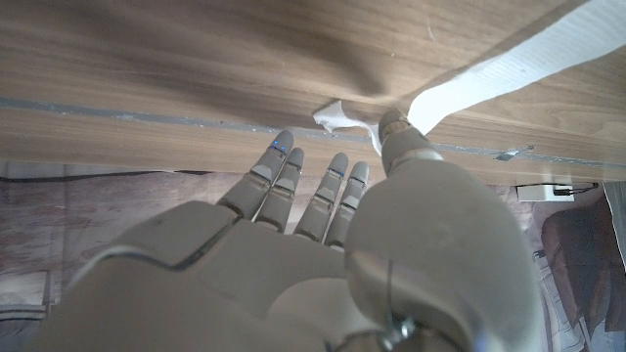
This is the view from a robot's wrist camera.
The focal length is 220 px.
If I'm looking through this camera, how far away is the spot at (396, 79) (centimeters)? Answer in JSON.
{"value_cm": 12.5}
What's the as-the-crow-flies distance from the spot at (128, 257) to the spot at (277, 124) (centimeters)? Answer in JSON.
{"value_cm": 15.1}
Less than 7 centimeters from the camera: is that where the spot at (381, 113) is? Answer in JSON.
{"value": false}
